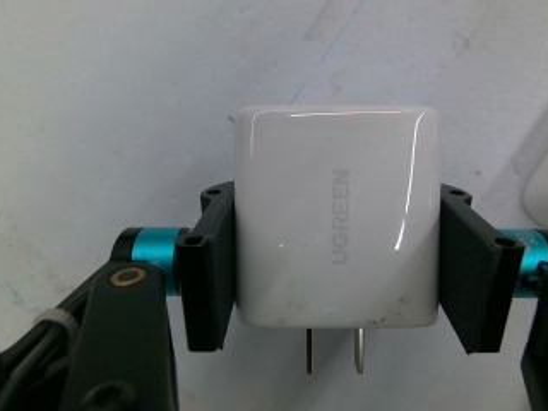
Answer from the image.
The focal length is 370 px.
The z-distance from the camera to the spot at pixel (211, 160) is 0.126 meters.
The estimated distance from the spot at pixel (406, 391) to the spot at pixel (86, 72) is 0.152 meters.
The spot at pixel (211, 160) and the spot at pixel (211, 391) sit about 0.077 meters from each other.
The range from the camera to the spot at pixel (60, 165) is 0.129 meters.
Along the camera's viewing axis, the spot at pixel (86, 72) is 0.130 meters out.
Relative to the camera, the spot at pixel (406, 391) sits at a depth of 0.121 meters.
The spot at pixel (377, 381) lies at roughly 0.122 meters from the camera.
